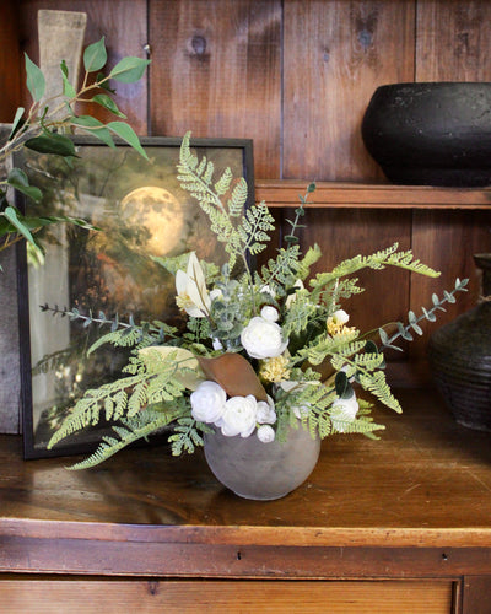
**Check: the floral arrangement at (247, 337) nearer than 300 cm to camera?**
yep

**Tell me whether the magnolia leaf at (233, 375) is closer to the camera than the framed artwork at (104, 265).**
yep

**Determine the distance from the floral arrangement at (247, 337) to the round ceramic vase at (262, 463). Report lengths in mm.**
166

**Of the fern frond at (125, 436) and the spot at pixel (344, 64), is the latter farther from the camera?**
yep

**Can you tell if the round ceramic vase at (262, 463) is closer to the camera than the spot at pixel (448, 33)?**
yep

